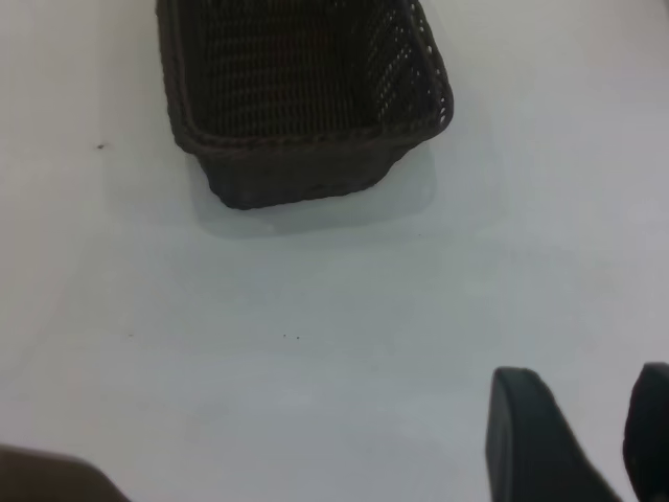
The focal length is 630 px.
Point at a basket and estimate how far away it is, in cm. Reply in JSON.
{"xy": [302, 98], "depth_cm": 55.7}
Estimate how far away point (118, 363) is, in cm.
43.8
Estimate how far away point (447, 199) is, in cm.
52.7
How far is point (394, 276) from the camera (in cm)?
48.7
